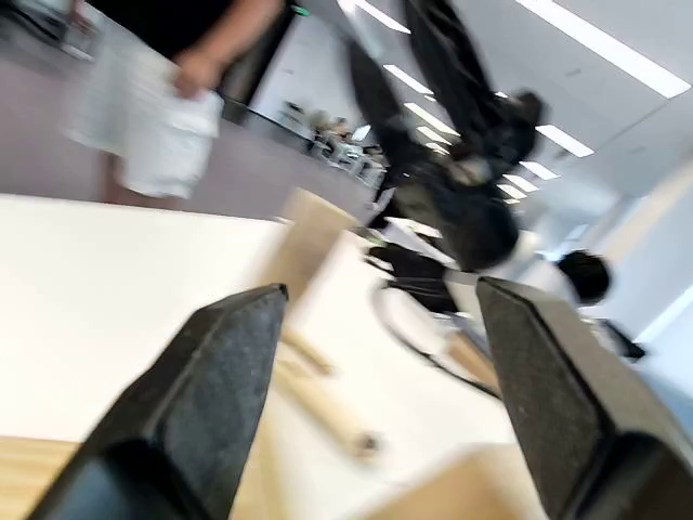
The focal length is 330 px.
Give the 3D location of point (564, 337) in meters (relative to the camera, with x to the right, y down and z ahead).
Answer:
(0.037, 0.011, 0.061)

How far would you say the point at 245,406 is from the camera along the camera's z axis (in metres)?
0.074

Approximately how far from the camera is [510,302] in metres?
0.077

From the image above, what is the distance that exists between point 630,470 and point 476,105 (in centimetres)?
15.0

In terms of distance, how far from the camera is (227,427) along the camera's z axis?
66mm

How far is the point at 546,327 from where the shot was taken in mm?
64

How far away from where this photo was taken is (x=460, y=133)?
0.521ft

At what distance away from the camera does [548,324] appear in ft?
0.211

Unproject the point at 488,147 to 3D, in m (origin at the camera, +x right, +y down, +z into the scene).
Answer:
(0.062, -0.064, 0.163)

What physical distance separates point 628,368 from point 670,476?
0.059 ft

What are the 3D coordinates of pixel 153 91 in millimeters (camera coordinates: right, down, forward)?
(-574, -508, 894)

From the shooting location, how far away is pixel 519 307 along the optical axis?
7.3 centimetres

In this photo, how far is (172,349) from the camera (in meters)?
0.060

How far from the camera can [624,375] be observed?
55 millimetres
